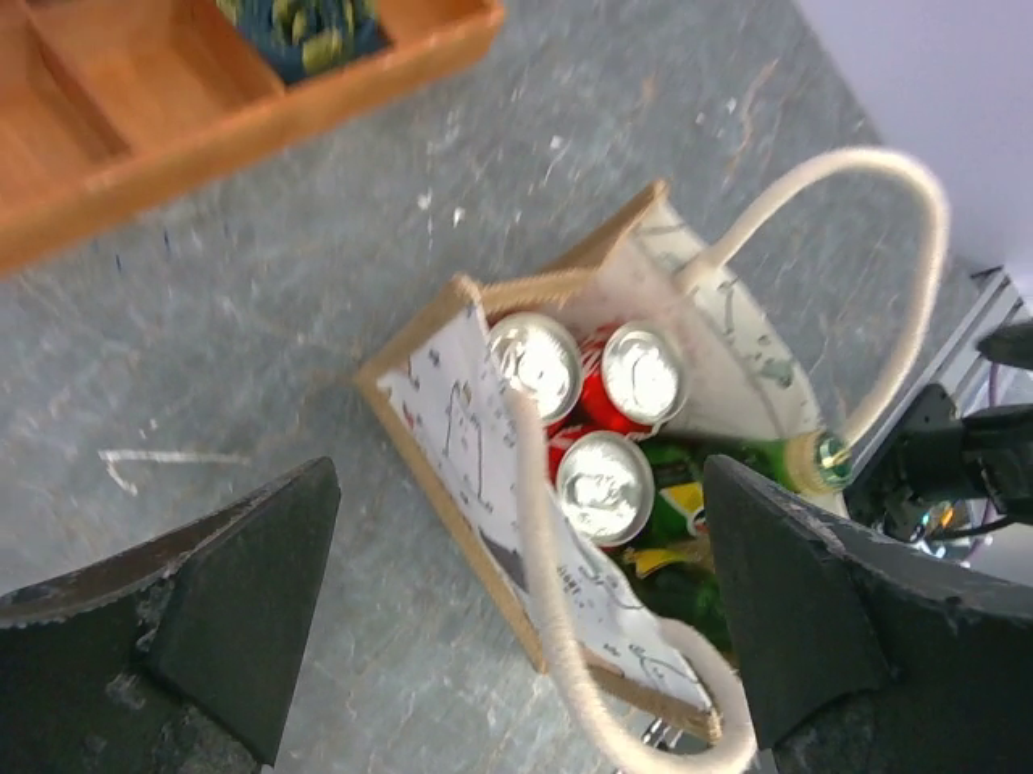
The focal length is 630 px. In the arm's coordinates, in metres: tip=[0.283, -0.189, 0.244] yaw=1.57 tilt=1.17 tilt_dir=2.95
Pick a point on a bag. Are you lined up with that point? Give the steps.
Bag: at (468, 436)
Where the gripper would land if lowered straight down: (353, 514)
Error right in the image ≈ 0.032 m
Error up in the image ≈ 0.030 m
Image right, in the arm's axes = (cos(yaw), sin(yaw)) = (cos(1.57), sin(1.57)) = (0.001, 1.000)
Image up, in the arm's axes = (-sin(yaw), cos(yaw)) = (-1.000, 0.001)
Move = error right × image right + error up × image up = 0.032 × (0.001, 1.000) + 0.030 × (-1.000, 0.001) = (-0.030, 0.032) m
Goal = tip + move = (0.283, -0.189) + (-0.030, 0.032) = (0.253, -0.157) m
Length of the move = √((-0.030)² + 0.032²) = 0.044 m
Lined up (within 0.02 m)? 0.044 ≥ 0.02, so no
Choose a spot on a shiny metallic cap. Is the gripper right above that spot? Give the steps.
Shiny metallic cap: at (604, 479)
Where the gripper would land if lowered straight down: (353, 514)
Error right in the image ≈ 0.099 m
Error up in the image ≈ 0.012 m
Image right, in the arm's axes = (cos(yaw), sin(yaw)) = (cos(1.57), sin(1.57)) = (0.001, 1.000)
Image up, in the arm's axes = (-sin(yaw), cos(yaw)) = (-1.000, 0.001)
Move = error right × image right + error up × image up = 0.099 × (0.001, 1.000) + 0.012 × (-1.000, 0.001) = (-0.012, 0.099) m
Goal = tip + move = (0.283, -0.189) + (-0.012, 0.099) = (0.271, -0.090) m
Length of the move = √((-0.012)² + 0.099²) = 0.100 m
Lined up (within 0.02 m)? 0.100 ≥ 0.02, so no
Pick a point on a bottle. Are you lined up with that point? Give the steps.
Bottle: at (675, 587)
Where the gripper would land if lowered straight down: (353, 514)
Error right in the image ≈ 0.128 m
Error up in the image ≈ -0.038 m
Image right, in the arm's axes = (cos(yaw), sin(yaw)) = (cos(1.57), sin(1.57)) = (0.001, 1.000)
Image up, in the arm's axes = (-sin(yaw), cos(yaw)) = (-1.000, 0.001)
Move = error right × image right + error up × image up = 0.128 × (0.001, 1.000) + (-0.038) × (-1.000, 0.001) = (0.038, 0.128) m
Goal = tip + move = (0.283, -0.189) + (0.038, 0.128) = (0.321, -0.061) m
Length of the move = √(0.038² + 0.128²) = 0.134 m
Lined up (within 0.02 m)? 0.134 ≥ 0.02, so no
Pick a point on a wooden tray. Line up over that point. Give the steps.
Wooden tray: at (134, 100)
Where the gripper would land if lowered straight down: (353, 514)
Error right in the image ≈ -0.138 m
Error up in the image ≈ 0.228 m
Image right, in the arm's axes = (cos(yaw), sin(yaw)) = (cos(1.57), sin(1.57)) = (0.001, 1.000)
Image up, in the arm's axes = (-sin(yaw), cos(yaw)) = (-1.000, 0.001)
Move = error right × image right + error up × image up = -0.138 × (0.001, 1.000) + 0.228 × (-1.000, 0.001) = (-0.228, -0.138) m
Goal = tip + move = (0.283, -0.189) + (-0.228, -0.138) = (0.055, -0.327) m
Length of the move = √((-0.228)² + (-0.138)²) = 0.267 m
Lined up to begin with (within 0.02 m)? 0.267 ≥ 0.02, so no
